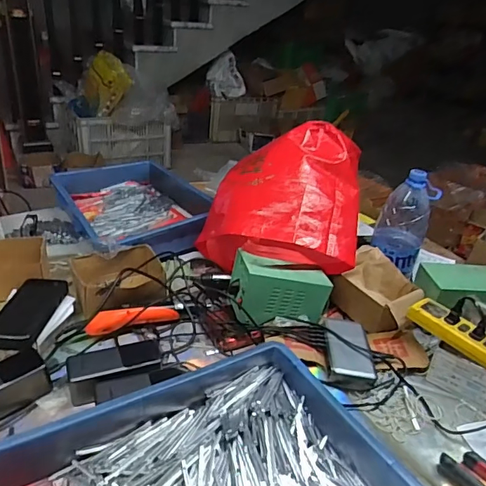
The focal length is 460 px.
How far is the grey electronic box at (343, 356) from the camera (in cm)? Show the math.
Endpoints: (344, 319), (355, 390)
Physical size ≈ 11.9 cm
Size in pixels = √((355 - 344)² + (390 - 319)²) = 72 px
Depth = focal length · physical size / size in pixels = 460 · 11.9 / 72 = 76.0 cm
